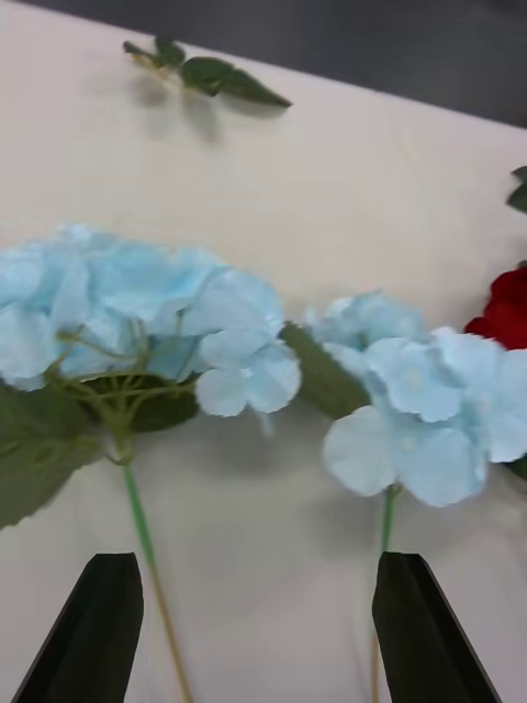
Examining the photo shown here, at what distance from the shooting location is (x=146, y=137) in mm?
326

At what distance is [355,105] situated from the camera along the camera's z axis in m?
0.441

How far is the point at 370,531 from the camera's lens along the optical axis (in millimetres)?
267

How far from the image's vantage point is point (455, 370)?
196 mm

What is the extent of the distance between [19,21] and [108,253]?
0.284 metres

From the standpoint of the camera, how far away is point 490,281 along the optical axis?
0.408 m

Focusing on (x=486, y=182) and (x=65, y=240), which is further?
(x=486, y=182)

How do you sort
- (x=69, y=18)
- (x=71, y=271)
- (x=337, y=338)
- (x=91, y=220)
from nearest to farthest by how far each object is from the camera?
(x=71, y=271) → (x=337, y=338) → (x=91, y=220) → (x=69, y=18)

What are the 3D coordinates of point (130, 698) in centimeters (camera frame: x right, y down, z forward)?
(-6.0, 15.8, 19.4)

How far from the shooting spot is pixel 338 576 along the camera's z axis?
0.817ft

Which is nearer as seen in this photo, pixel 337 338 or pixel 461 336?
pixel 461 336

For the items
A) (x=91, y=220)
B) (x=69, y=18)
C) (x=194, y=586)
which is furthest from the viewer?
(x=69, y=18)

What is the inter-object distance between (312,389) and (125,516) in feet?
0.384

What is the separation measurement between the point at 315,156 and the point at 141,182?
0.547ft

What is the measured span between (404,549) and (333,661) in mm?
78

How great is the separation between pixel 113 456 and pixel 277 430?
98 millimetres

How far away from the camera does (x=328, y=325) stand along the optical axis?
25.8 centimetres

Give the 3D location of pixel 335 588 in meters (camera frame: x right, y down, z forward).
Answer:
(0.043, 0.136, 0.246)

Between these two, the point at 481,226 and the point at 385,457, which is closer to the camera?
the point at 385,457

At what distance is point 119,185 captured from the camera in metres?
0.300

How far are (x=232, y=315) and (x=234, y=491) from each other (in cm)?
10.9

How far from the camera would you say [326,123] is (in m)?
0.412

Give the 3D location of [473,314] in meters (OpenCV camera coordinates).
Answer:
(0.189, -0.033, 0.381)
